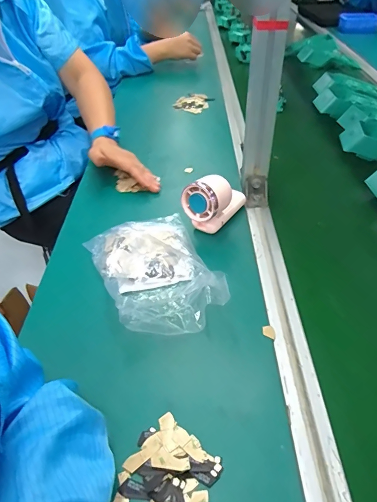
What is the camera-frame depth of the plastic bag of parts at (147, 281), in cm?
48.5
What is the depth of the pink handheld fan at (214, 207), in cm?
56.4
